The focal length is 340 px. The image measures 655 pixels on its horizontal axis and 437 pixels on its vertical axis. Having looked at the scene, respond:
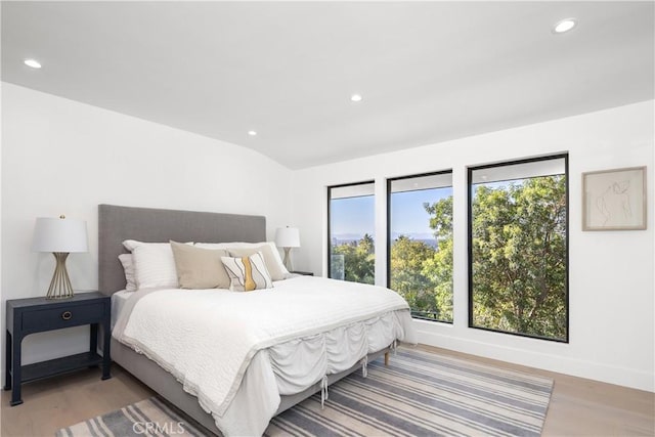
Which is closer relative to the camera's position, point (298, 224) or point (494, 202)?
point (494, 202)

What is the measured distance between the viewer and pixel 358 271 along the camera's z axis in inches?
189

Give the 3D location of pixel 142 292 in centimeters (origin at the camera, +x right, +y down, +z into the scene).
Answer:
(-154, 61, 283)

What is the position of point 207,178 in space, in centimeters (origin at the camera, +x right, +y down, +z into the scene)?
(-147, -49, 417)

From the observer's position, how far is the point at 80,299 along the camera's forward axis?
2705mm

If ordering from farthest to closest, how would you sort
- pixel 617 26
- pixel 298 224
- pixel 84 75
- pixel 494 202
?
pixel 298 224 → pixel 494 202 → pixel 84 75 → pixel 617 26

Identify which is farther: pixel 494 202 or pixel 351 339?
pixel 494 202

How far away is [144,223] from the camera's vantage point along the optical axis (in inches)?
137

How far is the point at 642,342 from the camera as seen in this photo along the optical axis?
272 centimetres

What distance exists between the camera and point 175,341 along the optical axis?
7.16 feet

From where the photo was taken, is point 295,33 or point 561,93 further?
point 561,93

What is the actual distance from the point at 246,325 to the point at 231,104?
2.15 metres

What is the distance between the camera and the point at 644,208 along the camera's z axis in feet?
8.95

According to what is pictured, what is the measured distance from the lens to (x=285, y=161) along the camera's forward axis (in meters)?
5.04

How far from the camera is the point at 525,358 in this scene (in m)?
3.26

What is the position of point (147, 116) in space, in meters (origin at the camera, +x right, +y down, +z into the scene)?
(-1.83, -1.04, 3.46)

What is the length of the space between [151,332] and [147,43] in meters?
1.95

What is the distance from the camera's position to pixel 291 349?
2.04 meters

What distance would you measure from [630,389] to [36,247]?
4786 mm

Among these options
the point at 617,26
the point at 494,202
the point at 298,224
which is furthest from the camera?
the point at 298,224

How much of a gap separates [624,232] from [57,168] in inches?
192

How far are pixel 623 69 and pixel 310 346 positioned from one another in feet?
9.42

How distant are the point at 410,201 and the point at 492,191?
3.18 ft
